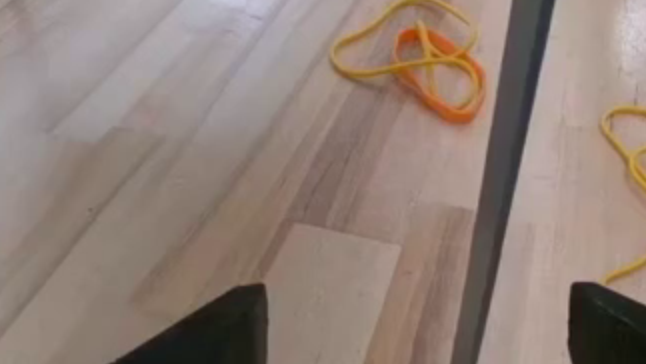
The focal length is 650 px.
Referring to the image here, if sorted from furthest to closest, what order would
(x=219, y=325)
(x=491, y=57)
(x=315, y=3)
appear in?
1. (x=315, y=3)
2. (x=491, y=57)
3. (x=219, y=325)

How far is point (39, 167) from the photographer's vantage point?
27.3 centimetres

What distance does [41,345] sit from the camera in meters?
0.21

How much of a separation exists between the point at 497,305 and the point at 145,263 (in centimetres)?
12.4

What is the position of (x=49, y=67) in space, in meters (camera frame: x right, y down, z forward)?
(-0.135, -0.057, 0.330)

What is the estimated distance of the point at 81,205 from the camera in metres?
0.26

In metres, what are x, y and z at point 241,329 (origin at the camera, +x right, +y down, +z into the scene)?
(-0.011, 0.020, 0.090)

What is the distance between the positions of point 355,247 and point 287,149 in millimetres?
63

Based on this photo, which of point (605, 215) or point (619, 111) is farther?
point (619, 111)

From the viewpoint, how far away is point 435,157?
0.885 feet

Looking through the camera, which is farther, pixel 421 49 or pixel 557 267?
pixel 421 49

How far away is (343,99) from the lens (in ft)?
0.99

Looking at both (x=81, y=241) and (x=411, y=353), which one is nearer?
(x=411, y=353)

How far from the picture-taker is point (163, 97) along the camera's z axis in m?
0.31

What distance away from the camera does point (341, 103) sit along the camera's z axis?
0.30 metres

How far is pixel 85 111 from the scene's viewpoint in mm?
301

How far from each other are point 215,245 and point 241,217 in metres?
0.02

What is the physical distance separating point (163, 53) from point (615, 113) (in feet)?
0.73

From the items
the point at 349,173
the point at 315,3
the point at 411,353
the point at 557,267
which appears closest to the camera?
the point at 411,353

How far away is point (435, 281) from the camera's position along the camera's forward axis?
0.22 m

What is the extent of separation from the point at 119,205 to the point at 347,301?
0.10 m

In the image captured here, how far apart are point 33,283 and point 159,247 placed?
1.71 inches

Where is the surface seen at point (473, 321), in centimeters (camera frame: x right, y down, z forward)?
(3.6, 3.3, 15.0)
